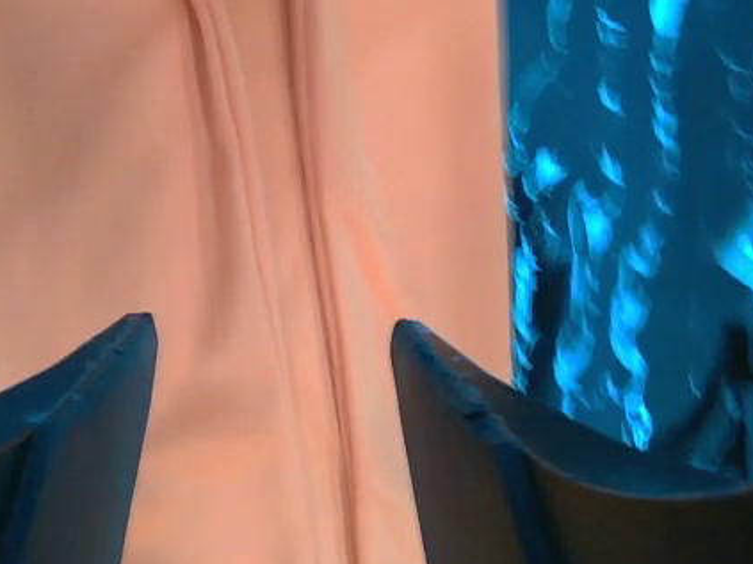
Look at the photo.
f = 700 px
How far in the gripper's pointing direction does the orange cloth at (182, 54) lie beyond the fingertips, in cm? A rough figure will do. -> 12 centimetres
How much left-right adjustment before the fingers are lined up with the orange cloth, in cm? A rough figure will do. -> left by 3 centimetres
